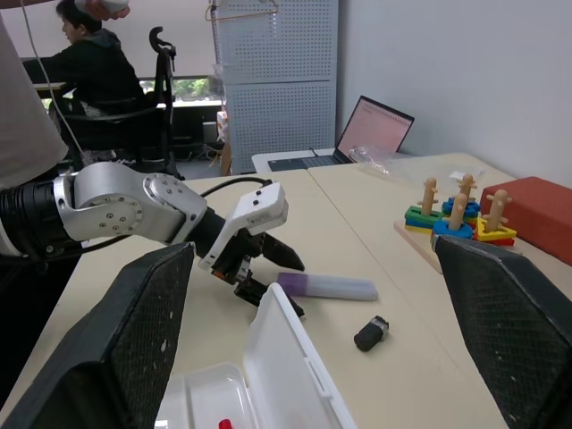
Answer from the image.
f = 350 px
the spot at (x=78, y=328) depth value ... 6cm.
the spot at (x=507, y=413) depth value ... 7cm.
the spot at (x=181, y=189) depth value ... 37cm.
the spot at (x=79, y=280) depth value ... 46cm.
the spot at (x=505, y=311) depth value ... 7cm.
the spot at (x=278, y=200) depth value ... 35cm.
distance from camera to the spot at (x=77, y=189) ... 31cm.
